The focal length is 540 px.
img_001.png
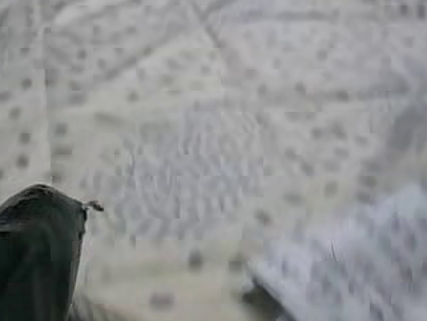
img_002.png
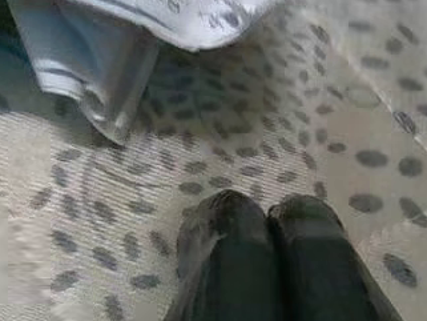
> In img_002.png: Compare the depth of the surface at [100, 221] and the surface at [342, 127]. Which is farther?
the surface at [342, 127]
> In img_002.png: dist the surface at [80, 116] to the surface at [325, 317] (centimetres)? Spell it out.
eight centimetres
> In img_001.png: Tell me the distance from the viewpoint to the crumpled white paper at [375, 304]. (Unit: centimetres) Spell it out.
sixteen centimetres
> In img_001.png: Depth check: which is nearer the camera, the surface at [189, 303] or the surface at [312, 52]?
the surface at [189, 303]
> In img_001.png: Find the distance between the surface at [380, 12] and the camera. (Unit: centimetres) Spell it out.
forty centimetres
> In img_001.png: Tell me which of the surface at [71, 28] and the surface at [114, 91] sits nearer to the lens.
the surface at [114, 91]
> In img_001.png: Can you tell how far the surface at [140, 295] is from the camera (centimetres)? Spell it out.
nineteen centimetres
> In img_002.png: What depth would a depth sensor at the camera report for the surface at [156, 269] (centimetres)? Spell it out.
ten centimetres
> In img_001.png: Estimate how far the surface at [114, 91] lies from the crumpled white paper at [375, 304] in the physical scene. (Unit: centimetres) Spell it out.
eighteen centimetres
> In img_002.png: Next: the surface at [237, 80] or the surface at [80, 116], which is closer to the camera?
the surface at [80, 116]
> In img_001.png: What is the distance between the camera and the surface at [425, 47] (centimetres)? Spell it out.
thirty-six centimetres
